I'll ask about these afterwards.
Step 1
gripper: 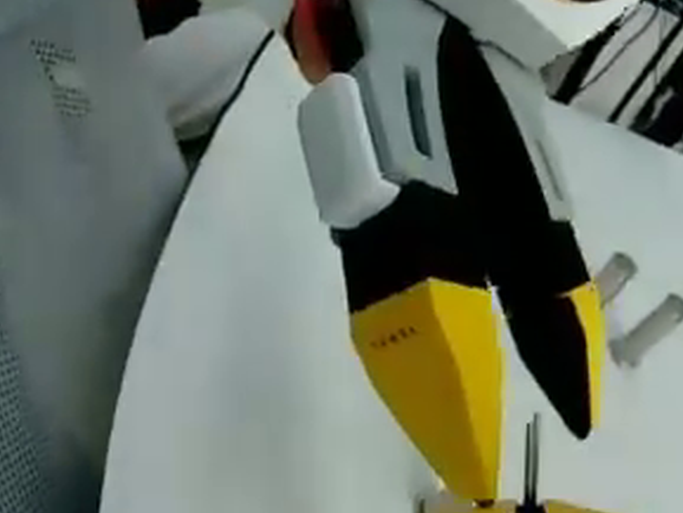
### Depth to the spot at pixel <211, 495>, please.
approximately 20.7 cm

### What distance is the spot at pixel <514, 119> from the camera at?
approximately 14.3 cm

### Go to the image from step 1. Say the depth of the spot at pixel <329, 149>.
approximately 11.2 cm

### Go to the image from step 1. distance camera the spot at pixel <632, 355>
approximately 29.3 cm

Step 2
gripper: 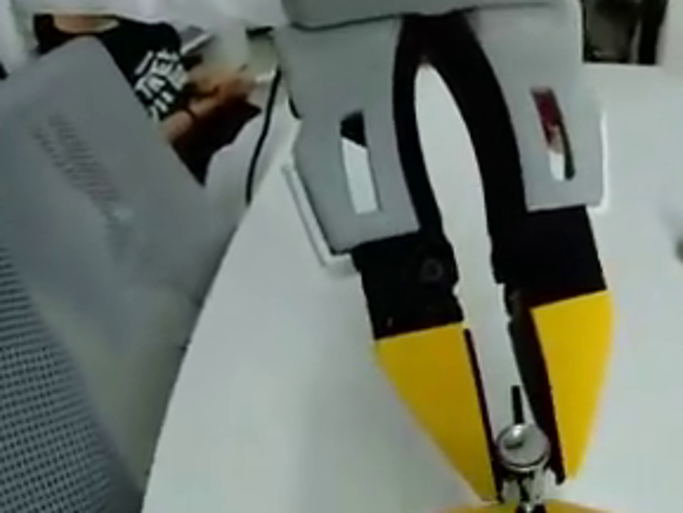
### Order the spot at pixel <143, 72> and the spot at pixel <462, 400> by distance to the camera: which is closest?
the spot at pixel <462, 400>

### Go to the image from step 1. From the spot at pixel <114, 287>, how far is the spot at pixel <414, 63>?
approximately 22.4 cm

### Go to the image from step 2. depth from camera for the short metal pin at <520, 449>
approximately 10.5 cm

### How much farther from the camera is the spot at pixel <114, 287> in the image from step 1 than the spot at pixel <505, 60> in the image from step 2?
15.3 cm

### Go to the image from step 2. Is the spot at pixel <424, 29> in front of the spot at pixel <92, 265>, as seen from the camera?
yes

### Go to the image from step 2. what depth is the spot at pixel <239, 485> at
approximately 18.5 cm

